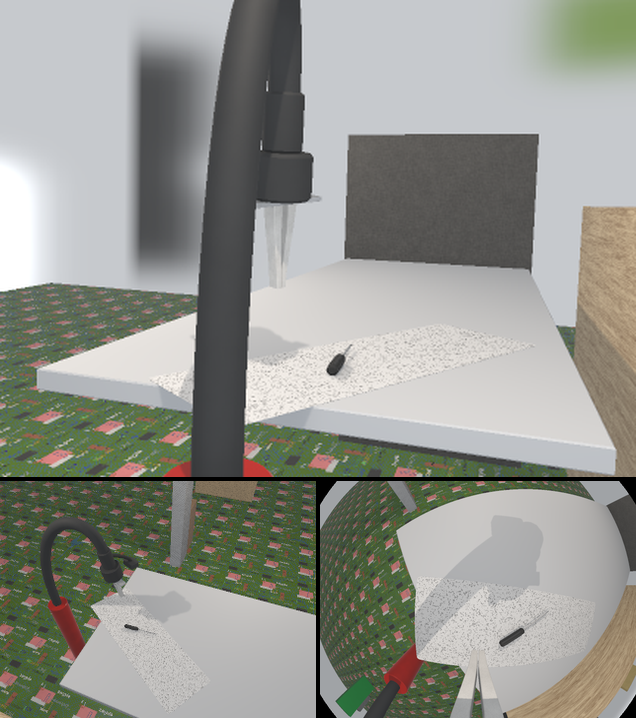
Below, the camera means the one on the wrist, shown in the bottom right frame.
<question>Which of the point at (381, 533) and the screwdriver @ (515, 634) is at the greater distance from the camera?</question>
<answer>the point at (381, 533)</answer>
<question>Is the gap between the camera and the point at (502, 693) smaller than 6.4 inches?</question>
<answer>no</answer>
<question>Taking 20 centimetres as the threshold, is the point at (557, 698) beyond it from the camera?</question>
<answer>yes</answer>
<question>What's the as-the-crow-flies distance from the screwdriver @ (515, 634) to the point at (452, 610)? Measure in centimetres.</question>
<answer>15.0 centimetres</answer>
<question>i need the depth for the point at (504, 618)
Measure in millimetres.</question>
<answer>251 millimetres</answer>
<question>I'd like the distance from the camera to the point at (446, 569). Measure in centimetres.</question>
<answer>23.4 centimetres</answer>
